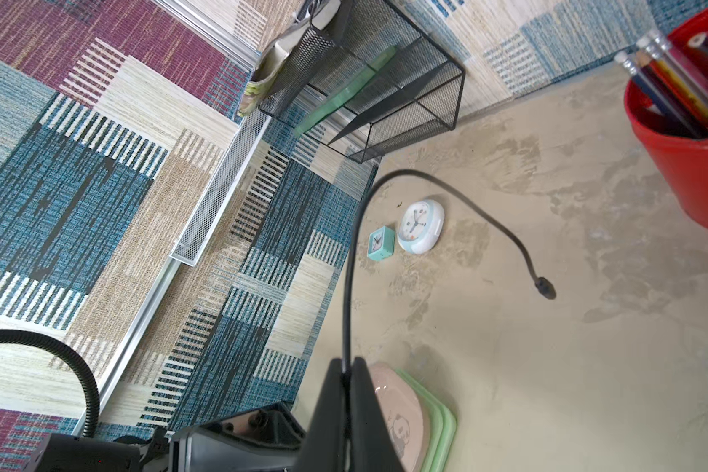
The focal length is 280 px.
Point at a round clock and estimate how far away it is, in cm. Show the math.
Pixel: (423, 220)
Endpoints: (409, 252), (432, 200)
Apparent span = √((432 - 409)² + (252 - 200)²) = 57 px
Physical span ≈ 10.5 cm
Depth = focal length × physical span / apparent span = 280 × 10.5 / 57 = 51.6 cm
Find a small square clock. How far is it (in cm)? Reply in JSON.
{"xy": [380, 241], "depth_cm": 65.9}
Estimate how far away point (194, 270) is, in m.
0.688
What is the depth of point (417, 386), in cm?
42.4
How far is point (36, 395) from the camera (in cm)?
54.7
